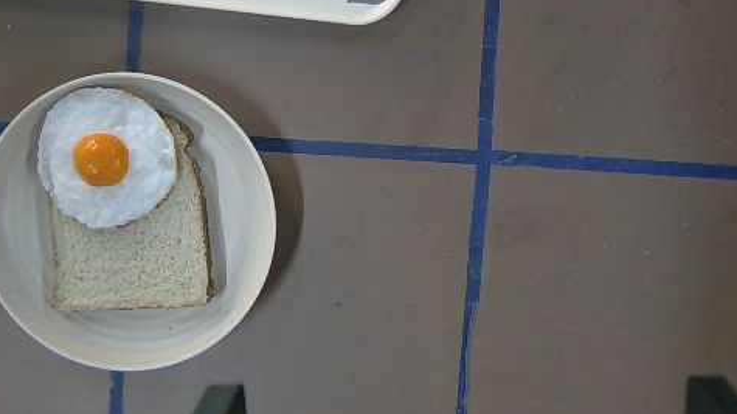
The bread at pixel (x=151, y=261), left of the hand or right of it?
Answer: Left.
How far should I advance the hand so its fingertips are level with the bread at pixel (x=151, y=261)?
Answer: 31.8 centimetres.
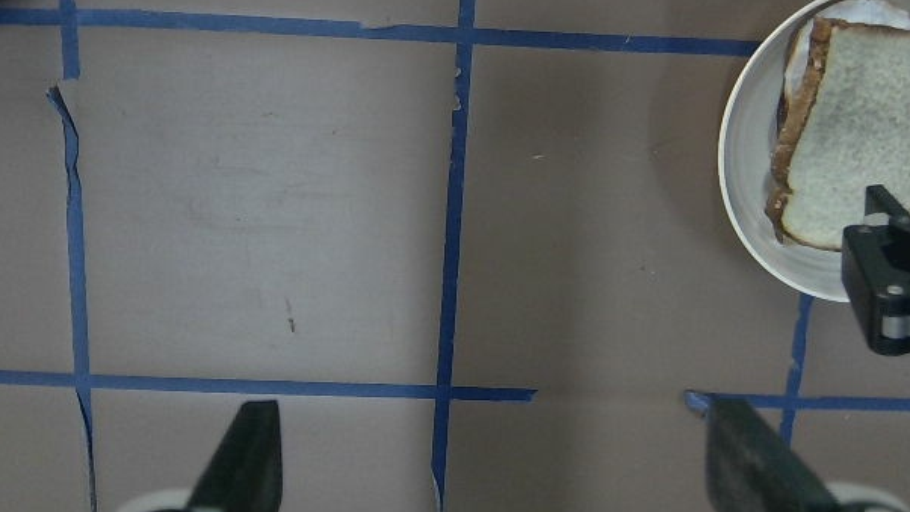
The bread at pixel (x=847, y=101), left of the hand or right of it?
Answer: Right.
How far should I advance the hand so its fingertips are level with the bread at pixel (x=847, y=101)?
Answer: 25.8 centimetres.
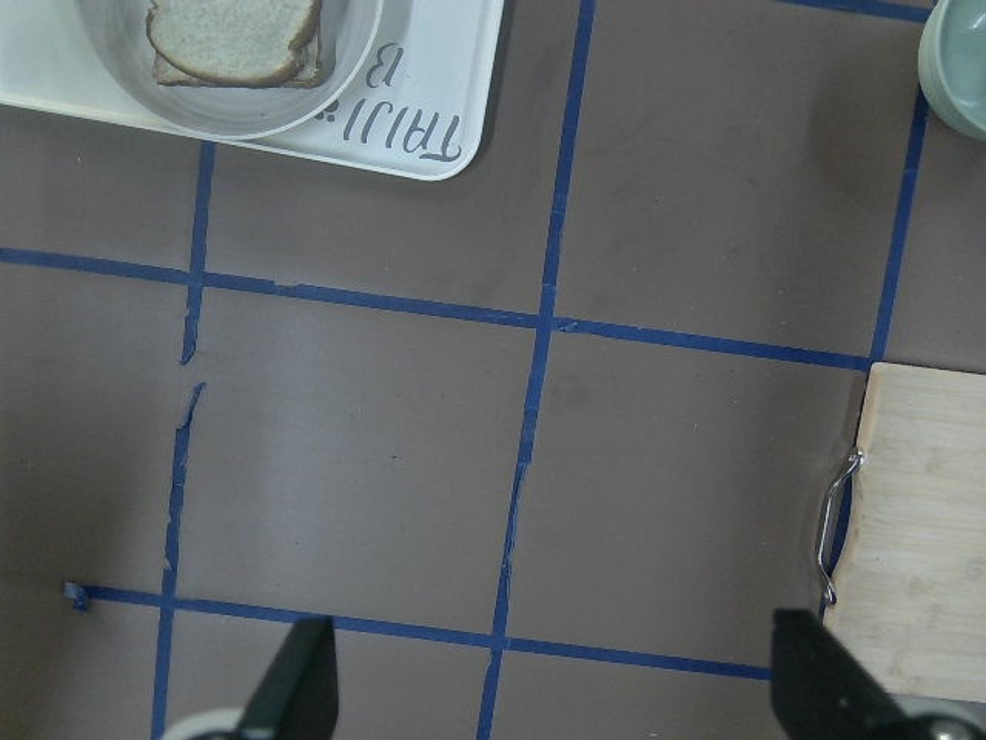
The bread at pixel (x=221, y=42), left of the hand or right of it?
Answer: Left.
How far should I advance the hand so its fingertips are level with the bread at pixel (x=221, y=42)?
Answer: 30.8 centimetres.
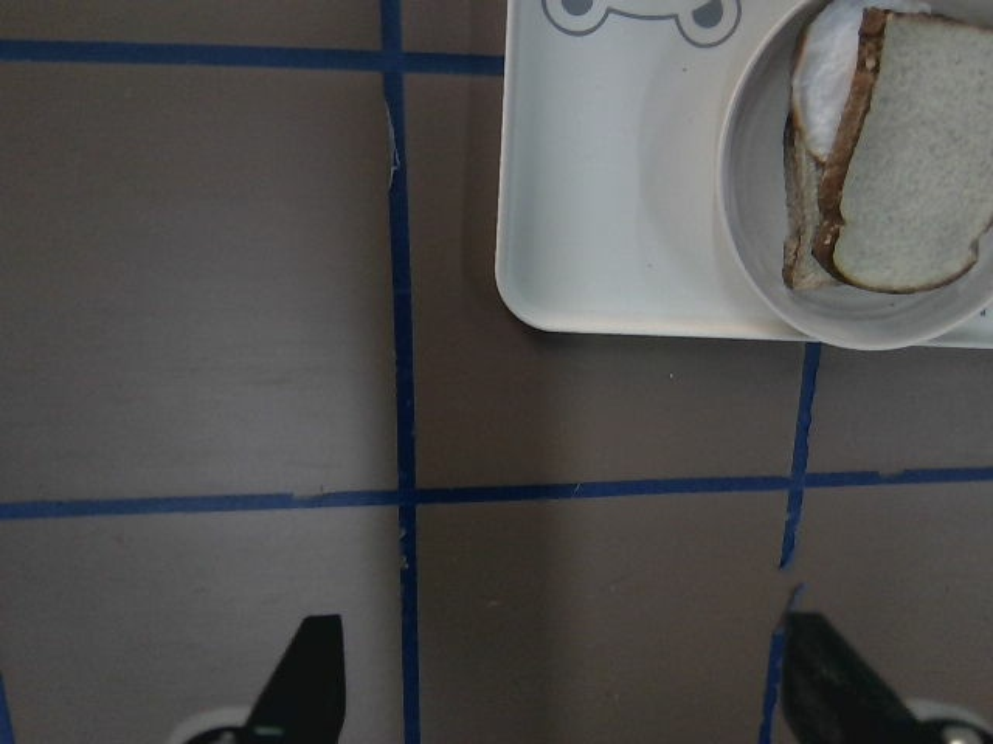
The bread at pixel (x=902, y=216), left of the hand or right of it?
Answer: Right.
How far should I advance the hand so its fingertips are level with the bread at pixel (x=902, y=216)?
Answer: 22.3 centimetres.
